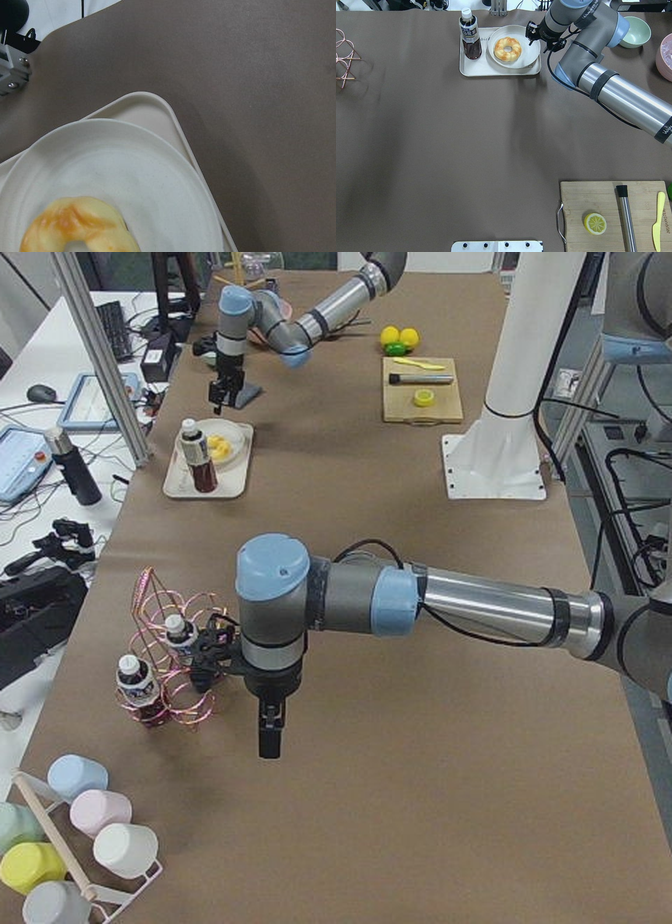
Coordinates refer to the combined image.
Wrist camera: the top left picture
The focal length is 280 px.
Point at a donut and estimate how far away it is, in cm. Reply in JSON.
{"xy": [79, 237], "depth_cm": 20.5}
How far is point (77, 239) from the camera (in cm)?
20.9
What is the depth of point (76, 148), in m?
0.238
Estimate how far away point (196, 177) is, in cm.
20.0
